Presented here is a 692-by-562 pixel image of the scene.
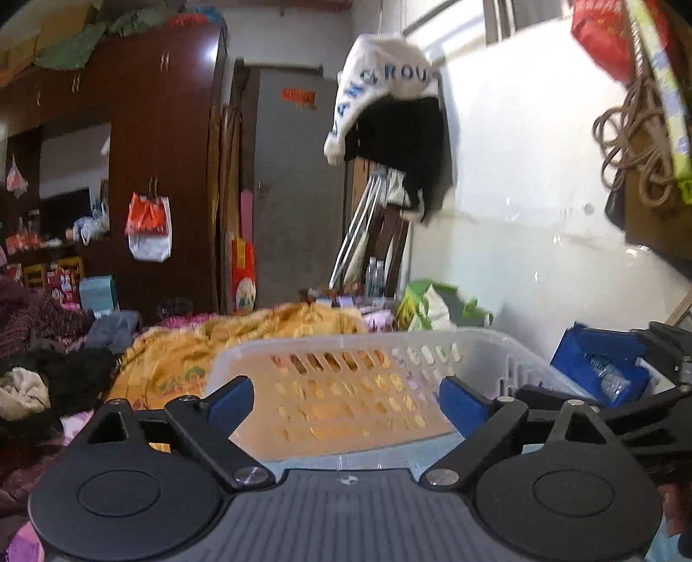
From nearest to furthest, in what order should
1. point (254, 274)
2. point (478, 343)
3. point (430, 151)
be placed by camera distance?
point (478, 343), point (430, 151), point (254, 274)

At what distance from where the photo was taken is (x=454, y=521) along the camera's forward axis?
47 millimetres

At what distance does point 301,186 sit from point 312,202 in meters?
0.166

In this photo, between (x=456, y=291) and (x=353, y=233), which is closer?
(x=456, y=291)

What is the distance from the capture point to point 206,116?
5.914ft

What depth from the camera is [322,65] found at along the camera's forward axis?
7.409ft

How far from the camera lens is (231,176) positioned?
7.526ft

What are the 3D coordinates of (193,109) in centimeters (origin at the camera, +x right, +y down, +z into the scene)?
(-105.5, -136.9, 174.5)

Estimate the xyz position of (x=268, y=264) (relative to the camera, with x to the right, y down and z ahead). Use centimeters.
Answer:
(-63.0, -34.6, 260.1)

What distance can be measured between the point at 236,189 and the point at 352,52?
5.369ft

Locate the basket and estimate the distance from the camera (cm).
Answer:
(346, 389), 30.2 cm

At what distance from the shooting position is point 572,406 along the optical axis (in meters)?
0.080

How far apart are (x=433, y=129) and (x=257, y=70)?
6.142ft

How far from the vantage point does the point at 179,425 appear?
0.077 metres

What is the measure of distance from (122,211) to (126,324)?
1.232 m

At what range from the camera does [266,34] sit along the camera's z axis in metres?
2.040

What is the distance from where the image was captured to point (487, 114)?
91.6 cm

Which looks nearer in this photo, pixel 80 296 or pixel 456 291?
pixel 456 291

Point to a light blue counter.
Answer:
(381, 461)
